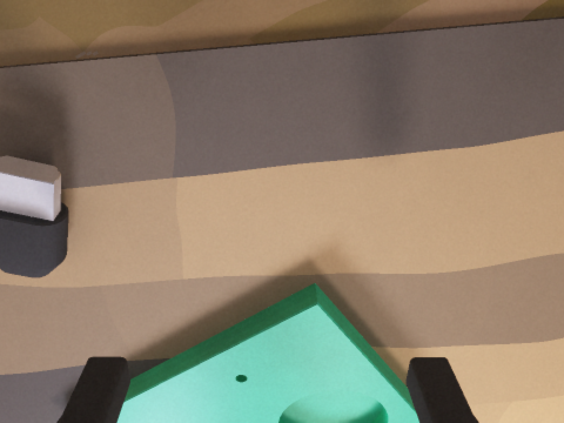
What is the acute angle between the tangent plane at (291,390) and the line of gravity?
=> 90°
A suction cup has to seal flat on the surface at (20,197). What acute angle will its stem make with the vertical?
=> 0°
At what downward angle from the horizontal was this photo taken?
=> 57°
